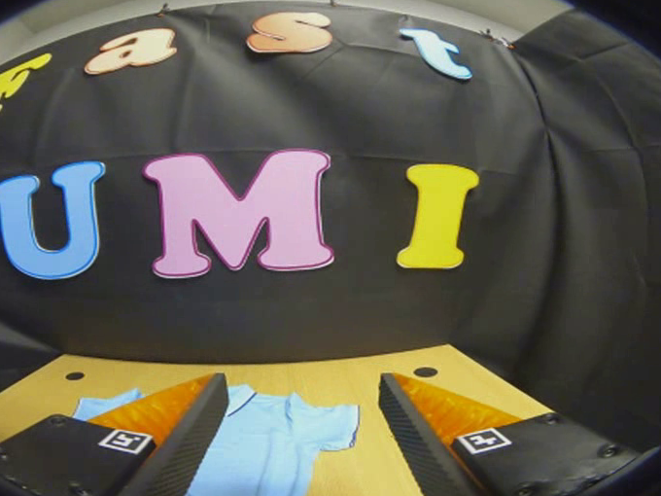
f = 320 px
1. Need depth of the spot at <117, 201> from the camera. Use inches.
Somewhere near 22.0 in.
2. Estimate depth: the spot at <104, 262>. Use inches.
It's 22.2 in away.
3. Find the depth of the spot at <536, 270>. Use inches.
Looks like 32.7 in.
